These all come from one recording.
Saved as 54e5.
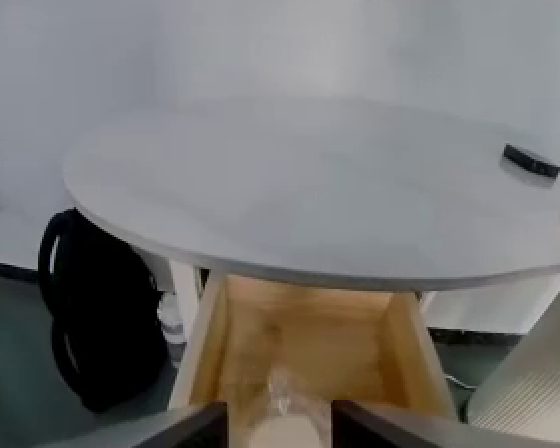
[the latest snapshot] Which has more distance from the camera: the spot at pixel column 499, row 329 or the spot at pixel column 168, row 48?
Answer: spot at pixel column 499, row 329
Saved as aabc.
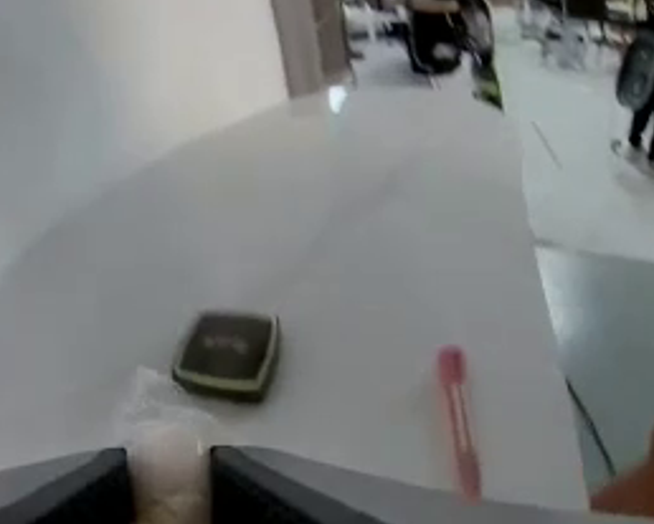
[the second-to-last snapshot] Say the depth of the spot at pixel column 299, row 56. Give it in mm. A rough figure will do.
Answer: 605
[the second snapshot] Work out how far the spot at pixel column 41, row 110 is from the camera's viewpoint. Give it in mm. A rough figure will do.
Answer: 366
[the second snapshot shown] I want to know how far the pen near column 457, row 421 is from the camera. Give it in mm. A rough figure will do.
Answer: 231
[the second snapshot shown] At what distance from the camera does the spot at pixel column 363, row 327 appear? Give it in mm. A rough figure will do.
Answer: 285
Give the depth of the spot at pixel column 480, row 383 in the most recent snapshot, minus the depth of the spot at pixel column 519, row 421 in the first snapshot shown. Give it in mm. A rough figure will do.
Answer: -232
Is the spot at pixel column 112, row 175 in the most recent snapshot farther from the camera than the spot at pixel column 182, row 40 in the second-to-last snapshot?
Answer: no
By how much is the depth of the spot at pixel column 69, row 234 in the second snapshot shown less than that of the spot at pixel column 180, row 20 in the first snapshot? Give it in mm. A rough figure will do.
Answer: 196
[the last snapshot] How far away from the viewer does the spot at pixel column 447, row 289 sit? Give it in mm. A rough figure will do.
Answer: 312
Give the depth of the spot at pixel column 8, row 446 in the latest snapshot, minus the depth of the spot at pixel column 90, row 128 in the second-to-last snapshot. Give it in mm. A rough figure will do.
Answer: -531
